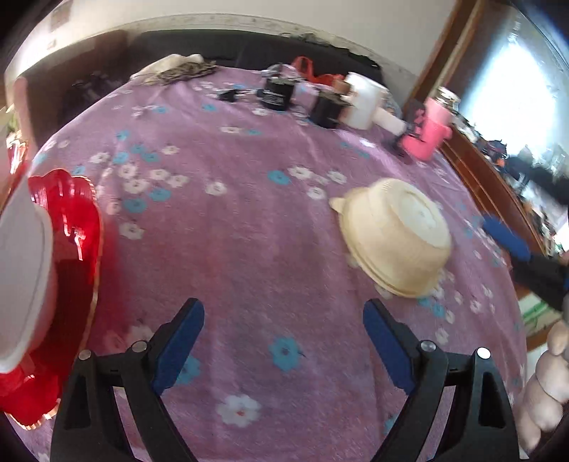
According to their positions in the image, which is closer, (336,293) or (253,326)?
(253,326)

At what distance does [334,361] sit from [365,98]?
423 millimetres

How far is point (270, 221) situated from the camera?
194 millimetres

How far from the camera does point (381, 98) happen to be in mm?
339

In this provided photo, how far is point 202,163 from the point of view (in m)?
0.22

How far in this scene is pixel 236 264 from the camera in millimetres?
162

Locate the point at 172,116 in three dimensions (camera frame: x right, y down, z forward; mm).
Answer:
(-170, -187, 261)

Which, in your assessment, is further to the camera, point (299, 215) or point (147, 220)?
point (299, 215)

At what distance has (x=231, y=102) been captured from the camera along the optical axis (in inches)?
12.79

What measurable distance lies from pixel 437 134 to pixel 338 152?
0.27 meters

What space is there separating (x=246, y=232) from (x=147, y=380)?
0.14 m

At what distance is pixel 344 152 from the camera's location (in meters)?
0.31

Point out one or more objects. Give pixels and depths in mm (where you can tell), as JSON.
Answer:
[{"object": "cream ribbed bowl", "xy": [398, 238], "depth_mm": 163}, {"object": "purple flowered tablecloth", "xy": [227, 227], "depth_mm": 180}, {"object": "white dish", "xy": [21, 284]}, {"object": "white tub", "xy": [366, 99], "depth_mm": 333}, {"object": "wooden ledge", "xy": [494, 192]}, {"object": "red plate", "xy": [67, 248]}]

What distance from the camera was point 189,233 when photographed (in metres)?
0.17

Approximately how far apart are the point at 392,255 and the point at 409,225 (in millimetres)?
29

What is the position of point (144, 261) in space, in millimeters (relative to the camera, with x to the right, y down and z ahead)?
(-106, 17, 141)

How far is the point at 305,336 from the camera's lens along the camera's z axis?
0.14 m

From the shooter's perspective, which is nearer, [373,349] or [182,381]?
[182,381]
